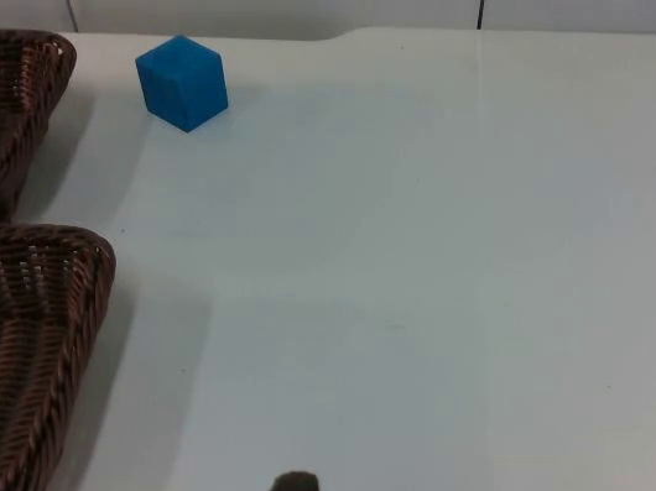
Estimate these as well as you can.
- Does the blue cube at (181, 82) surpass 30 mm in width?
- yes
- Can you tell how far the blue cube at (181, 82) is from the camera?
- about 23.3 in
